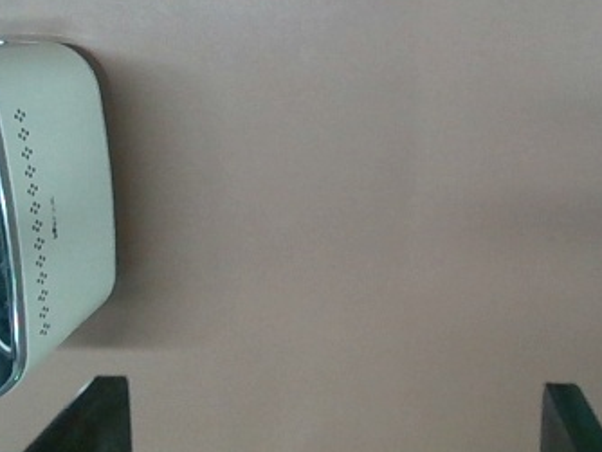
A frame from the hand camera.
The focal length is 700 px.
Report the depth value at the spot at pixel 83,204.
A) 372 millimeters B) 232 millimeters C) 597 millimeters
C) 597 millimeters
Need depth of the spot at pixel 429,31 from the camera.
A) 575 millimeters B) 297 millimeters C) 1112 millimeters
A) 575 millimeters
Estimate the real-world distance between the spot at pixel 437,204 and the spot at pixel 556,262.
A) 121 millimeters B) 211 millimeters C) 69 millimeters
A) 121 millimeters
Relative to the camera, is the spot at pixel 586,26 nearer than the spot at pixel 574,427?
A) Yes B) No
B) No
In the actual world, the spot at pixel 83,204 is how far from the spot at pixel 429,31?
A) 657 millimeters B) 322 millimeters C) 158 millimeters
B) 322 millimeters
